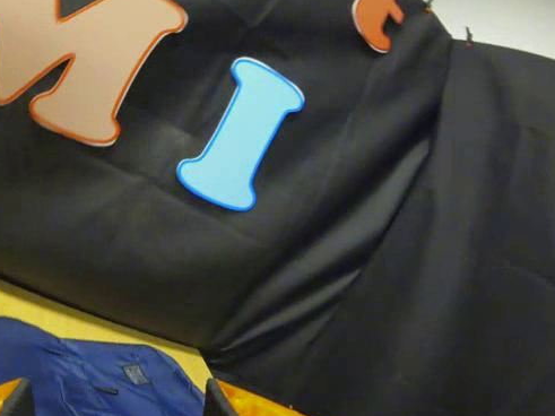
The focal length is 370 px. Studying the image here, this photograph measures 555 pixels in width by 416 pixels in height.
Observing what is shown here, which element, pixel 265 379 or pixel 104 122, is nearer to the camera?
pixel 104 122

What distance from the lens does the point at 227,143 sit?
66.3 centimetres

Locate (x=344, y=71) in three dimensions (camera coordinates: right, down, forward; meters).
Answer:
(0.184, -0.355, 0.805)

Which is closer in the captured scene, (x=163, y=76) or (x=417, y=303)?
(x=163, y=76)

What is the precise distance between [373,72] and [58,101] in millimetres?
750

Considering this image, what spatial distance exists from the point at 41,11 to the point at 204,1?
0.284 metres

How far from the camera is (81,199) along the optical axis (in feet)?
1.754

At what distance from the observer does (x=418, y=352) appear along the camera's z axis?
84.6 cm

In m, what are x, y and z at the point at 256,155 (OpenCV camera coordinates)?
(-0.039, -0.116, 0.708)

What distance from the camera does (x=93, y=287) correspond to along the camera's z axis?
1.954 ft

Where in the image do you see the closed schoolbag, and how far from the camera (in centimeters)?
(74, 403), 32.8 centimeters

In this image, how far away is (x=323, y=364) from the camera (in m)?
0.959

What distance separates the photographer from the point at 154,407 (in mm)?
410

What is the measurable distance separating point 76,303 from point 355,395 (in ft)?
2.548

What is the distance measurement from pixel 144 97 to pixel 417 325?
87.7 cm

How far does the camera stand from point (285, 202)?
2.582 ft

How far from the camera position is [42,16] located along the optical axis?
0.393 metres

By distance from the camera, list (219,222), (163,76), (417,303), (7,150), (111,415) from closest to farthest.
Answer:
1. (111,415)
2. (7,150)
3. (163,76)
4. (219,222)
5. (417,303)
